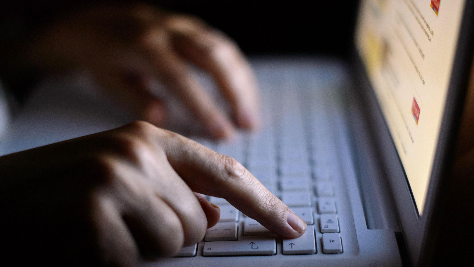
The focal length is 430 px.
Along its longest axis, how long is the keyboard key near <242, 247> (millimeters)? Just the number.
37
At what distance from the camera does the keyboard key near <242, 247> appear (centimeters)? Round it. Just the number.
22
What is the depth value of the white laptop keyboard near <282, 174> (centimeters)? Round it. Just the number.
28
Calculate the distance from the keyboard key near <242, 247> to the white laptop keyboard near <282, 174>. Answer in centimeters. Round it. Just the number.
7
